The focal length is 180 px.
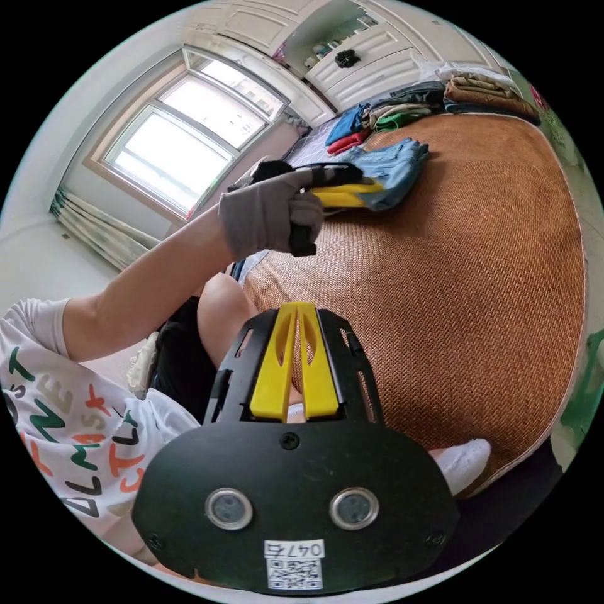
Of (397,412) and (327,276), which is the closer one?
(397,412)

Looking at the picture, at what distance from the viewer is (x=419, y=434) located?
4.46 inches

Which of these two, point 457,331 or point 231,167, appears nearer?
point 457,331

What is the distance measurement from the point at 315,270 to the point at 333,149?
689 millimetres

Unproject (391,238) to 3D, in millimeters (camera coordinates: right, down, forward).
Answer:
(128, -98, 229)

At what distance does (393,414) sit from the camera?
5.27 inches

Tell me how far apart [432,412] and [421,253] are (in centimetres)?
17.8

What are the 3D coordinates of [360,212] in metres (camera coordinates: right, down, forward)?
(0.109, -0.179, 0.303)

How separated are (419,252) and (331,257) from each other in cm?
15.1

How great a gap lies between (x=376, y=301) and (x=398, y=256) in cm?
7.1

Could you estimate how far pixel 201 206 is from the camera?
136.2 centimetres

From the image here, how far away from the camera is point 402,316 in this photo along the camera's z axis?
173 mm

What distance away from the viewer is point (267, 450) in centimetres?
4.1

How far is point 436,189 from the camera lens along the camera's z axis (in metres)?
0.201

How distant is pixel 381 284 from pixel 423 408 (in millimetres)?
149

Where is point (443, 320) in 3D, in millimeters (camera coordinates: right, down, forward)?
(135, 14, 140)

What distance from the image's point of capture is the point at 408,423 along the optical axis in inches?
4.80

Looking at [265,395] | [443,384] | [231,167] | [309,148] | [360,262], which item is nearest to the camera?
[265,395]

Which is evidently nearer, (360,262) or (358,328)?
(358,328)

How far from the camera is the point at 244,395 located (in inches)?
2.45

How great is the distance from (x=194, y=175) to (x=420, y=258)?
227.6 cm

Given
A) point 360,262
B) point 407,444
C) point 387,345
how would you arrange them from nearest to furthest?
1. point 407,444
2. point 387,345
3. point 360,262

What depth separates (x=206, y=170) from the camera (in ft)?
4.689
